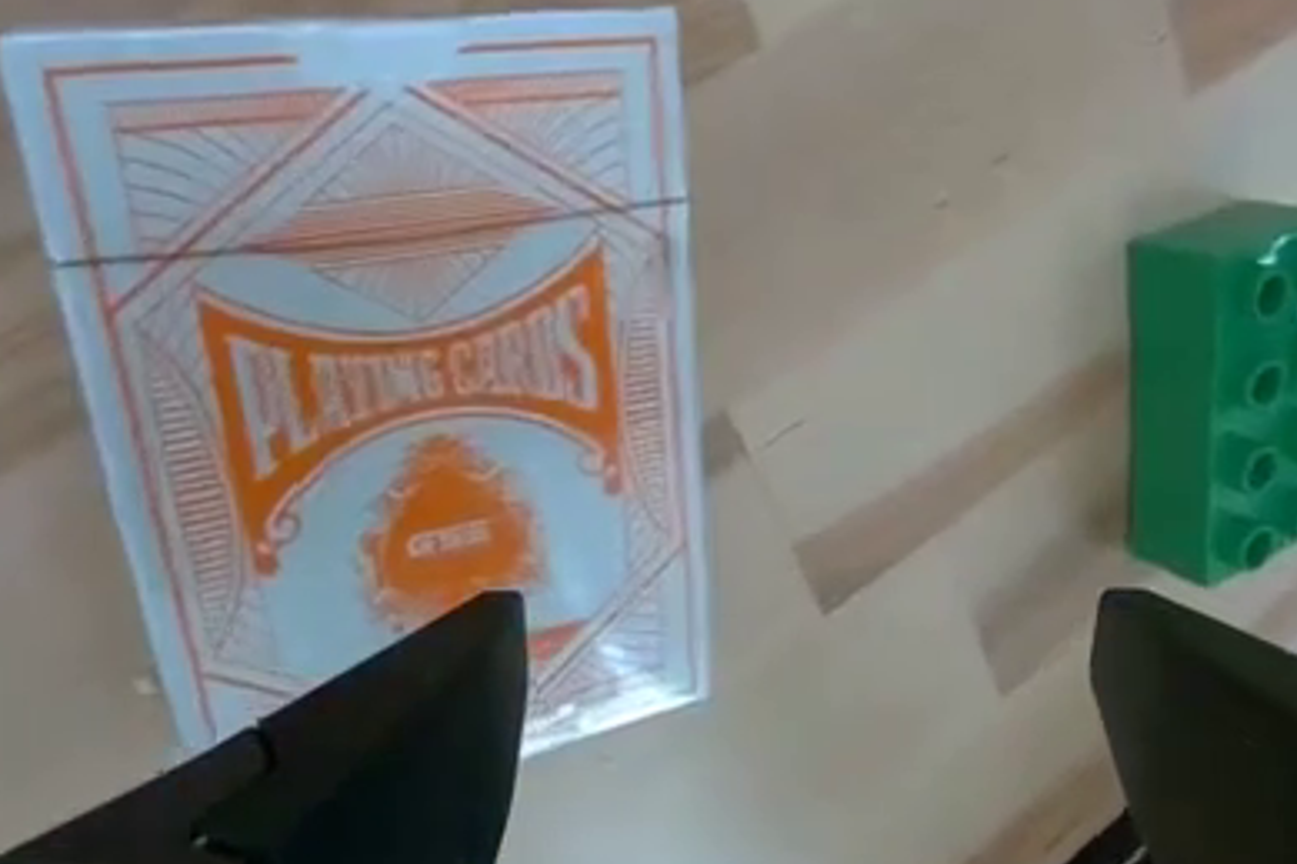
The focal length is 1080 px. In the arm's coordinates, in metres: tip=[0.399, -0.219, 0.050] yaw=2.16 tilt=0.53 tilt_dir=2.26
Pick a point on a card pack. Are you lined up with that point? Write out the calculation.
Card pack: pixel (378, 371)
Where the gripper would land: (662, 525)
Gap right in the picture ≈ -0.034 m
Gap up in the picture ≈ 0.024 m
Picture right, in the arm's axes = (cos(yaw), sin(yaw)) = (cos(2.16), sin(2.16)) = (-0.556, 0.831)
Picture up, in the arm's axes = (-sin(yaw), cos(yaw)) = (-0.831, -0.556)
Move = gap right × picture right + gap up × picture up = -0.034 × (-0.556, 0.831) + 0.024 × (-0.831, -0.556) = (-0.001, -0.042) m
Goal = tip + move = (0.399, -0.219) + (-0.001, -0.042) = (0.398, -0.261) m
Length of the move = √((-0.001)² + (-0.042)²) = 0.042 m
Lined up (within 0.02 m)? 0.042 ≥ 0.02, so no
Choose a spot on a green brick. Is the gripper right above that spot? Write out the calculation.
Green brick: pixel (1241, 388)
Where the gripper would land: (662, 525)
Gap right in the picture ≈ 0.110 m
Gap up in the picture ≈ 0.005 m
Picture right, in the arm's axes = (cos(yaw), sin(yaw)) = (cos(2.16), sin(2.16)) = (-0.556, 0.831)
Picture up, in the arm's axes = (-sin(yaw), cos(yaw)) = (-0.831, -0.556)
Move = gap right × picture right + gap up × picture up = 0.110 × (-0.556, 0.831) + 0.005 × (-0.831, -0.556) = (-0.065, 0.089) m
Goal = tip + move = (0.399, -0.219) + (-0.065, 0.089) = (0.334, -0.130) m
Length of the move = √((-0.065)² + 0.089²) = 0.110 m
Lined up (within 0.02 m)? 0.110 ≥ 0.02, so no
